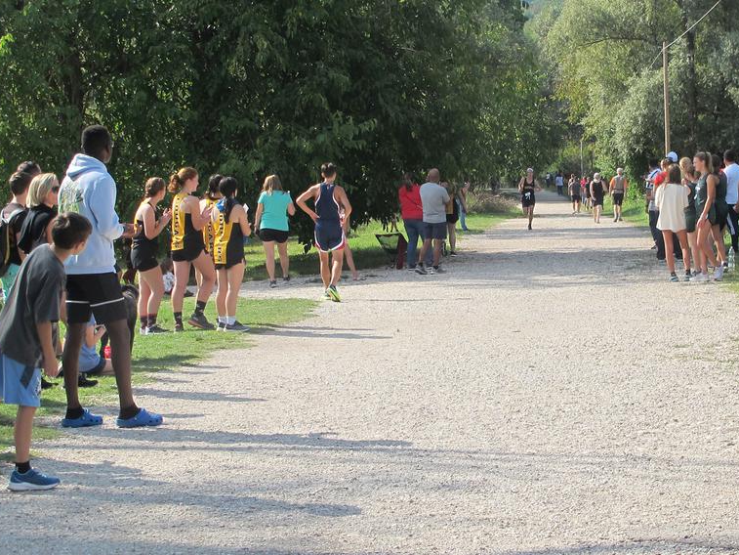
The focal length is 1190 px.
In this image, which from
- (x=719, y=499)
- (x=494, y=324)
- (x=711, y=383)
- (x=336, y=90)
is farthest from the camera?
(x=336, y=90)

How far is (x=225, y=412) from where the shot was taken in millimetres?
8537

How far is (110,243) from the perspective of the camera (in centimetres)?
815

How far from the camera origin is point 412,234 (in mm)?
21970

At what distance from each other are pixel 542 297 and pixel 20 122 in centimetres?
1112

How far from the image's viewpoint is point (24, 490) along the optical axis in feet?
20.3

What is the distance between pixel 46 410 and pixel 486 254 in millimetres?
18312

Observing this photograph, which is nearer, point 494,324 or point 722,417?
point 722,417

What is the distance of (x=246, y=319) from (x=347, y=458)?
7882 millimetres

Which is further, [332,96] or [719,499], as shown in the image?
[332,96]

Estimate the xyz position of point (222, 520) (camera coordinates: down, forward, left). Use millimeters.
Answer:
(1157, 5682, 703)

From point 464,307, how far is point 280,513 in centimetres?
995

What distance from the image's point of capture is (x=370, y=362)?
35.9 feet

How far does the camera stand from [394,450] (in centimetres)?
715

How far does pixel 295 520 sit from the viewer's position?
568cm

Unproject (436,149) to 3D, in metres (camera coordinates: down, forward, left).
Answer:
(-2.67, 24.77, -1.40)

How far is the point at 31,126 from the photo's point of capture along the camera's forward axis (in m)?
22.4

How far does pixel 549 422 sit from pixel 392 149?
1661cm

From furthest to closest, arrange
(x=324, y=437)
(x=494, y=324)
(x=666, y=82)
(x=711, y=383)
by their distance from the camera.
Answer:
(x=666, y=82) → (x=494, y=324) → (x=711, y=383) → (x=324, y=437)

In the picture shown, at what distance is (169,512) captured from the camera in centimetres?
583

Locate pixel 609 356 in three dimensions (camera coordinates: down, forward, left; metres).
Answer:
(0.72, 10.88, -2.19)

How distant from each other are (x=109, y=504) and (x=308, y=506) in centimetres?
101

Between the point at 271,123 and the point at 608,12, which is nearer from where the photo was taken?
the point at 271,123
